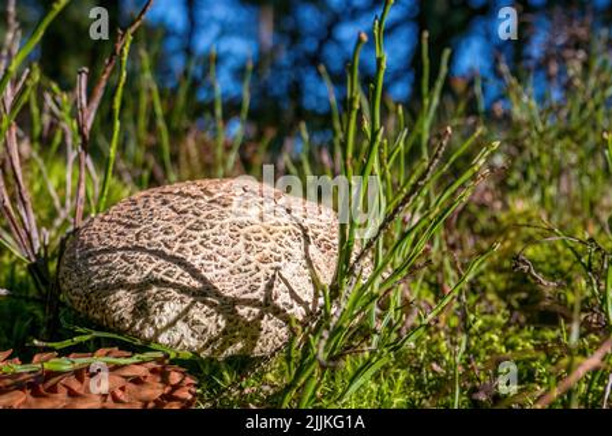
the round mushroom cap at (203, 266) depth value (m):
0.33
